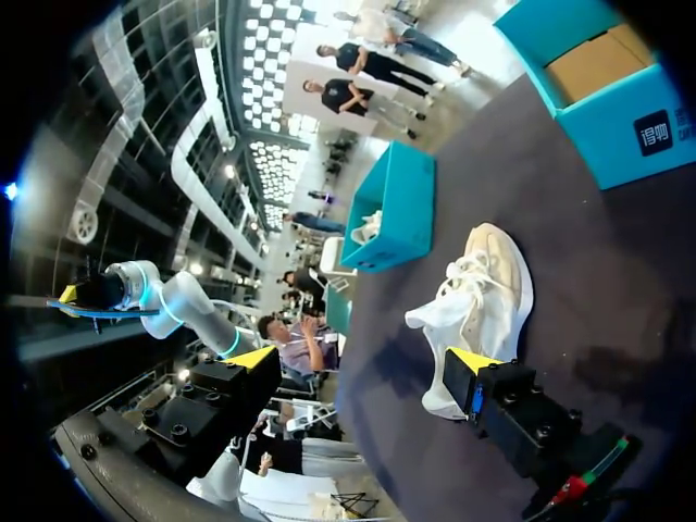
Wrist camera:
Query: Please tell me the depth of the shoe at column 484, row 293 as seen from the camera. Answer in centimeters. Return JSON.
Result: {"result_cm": 24.9}
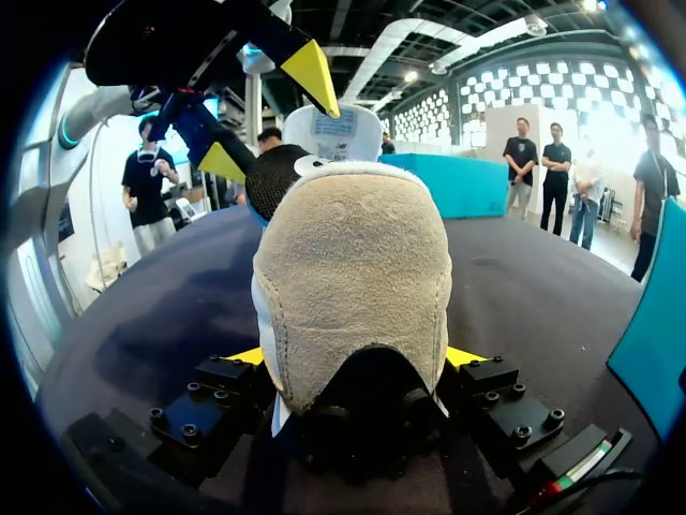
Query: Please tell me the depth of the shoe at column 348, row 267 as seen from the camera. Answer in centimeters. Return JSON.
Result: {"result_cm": 6.0}
